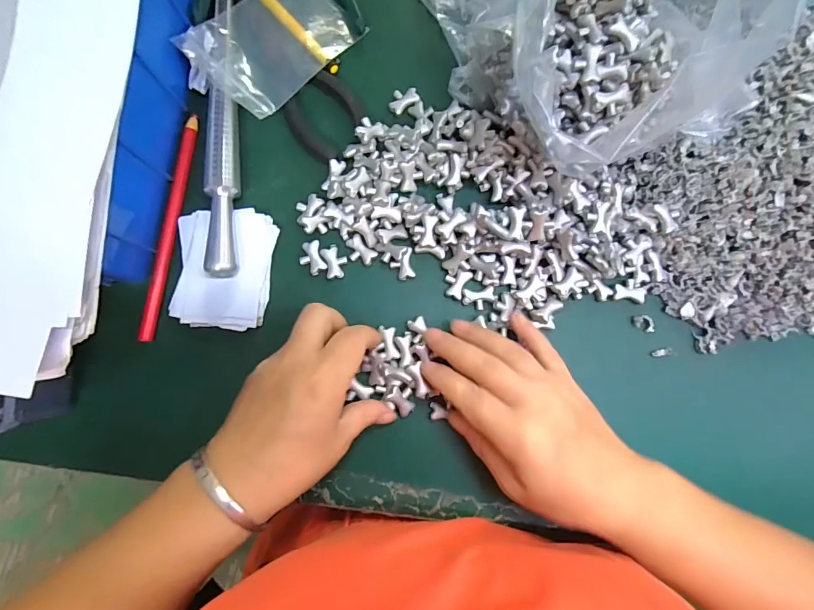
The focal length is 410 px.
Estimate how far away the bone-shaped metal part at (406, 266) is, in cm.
30.0
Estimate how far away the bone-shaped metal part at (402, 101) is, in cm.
31.5
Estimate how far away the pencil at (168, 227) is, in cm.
29.7
